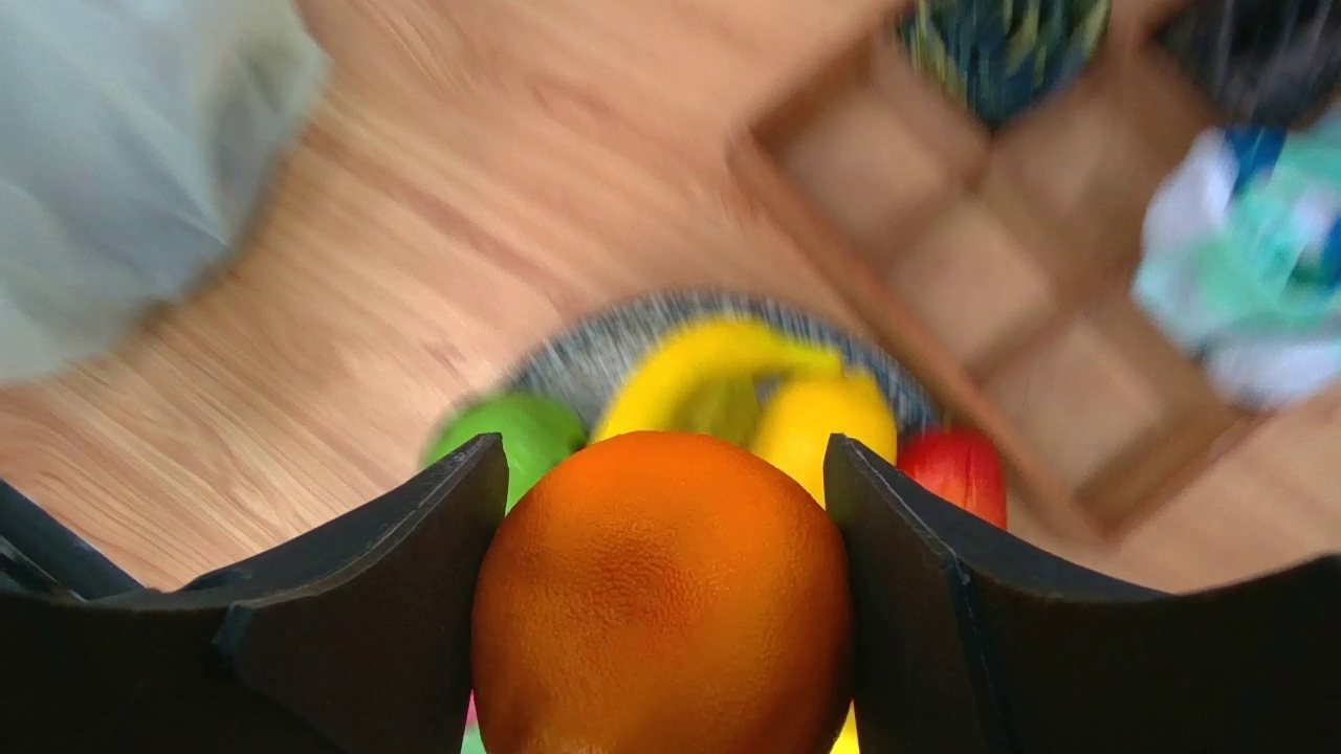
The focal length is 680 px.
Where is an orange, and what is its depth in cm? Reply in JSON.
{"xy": [663, 629], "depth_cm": 9.7}
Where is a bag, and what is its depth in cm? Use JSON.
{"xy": [155, 87], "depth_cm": 39.2}
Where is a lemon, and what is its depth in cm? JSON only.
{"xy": [821, 404], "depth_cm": 28.6}
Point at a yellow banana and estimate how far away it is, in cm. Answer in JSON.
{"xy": [719, 354], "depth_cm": 30.5}
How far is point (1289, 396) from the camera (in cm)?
28.4
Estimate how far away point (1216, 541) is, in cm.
33.7
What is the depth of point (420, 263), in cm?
37.8
